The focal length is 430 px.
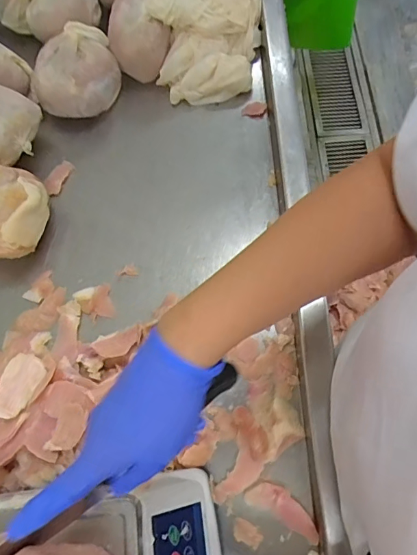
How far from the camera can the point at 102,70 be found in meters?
0.692

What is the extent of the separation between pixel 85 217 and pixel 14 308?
0.555 ft

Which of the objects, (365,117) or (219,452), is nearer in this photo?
(219,452)

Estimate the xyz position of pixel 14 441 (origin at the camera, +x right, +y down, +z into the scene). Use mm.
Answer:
(-228, 193, 514)

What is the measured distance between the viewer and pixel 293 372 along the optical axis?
0.537 meters

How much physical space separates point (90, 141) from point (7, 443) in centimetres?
46.5

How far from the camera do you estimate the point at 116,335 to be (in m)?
0.567

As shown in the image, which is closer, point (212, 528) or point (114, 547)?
point (114, 547)

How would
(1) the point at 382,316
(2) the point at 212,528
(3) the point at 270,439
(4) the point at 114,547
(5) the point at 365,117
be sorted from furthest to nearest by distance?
(5) the point at 365,117 → (3) the point at 270,439 → (2) the point at 212,528 → (4) the point at 114,547 → (1) the point at 382,316

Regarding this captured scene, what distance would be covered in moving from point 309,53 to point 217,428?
1722 mm

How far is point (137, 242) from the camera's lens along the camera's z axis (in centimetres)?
64.5

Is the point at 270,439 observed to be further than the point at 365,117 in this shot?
No

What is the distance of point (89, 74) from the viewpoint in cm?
68.4

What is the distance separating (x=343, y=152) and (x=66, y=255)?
4.375 ft

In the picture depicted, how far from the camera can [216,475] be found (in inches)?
20.29

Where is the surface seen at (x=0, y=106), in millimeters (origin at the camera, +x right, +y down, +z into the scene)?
(-297, -244, 624)

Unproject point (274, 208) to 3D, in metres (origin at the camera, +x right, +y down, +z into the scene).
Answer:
(0.096, -0.100, 0.625)

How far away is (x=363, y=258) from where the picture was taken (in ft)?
1.032

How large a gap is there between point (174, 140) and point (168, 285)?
24.5 centimetres

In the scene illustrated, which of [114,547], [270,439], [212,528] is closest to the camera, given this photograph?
[114,547]

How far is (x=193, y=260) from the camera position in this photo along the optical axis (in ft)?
2.019

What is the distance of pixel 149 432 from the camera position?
0.284m

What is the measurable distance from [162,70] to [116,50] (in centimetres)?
7.8
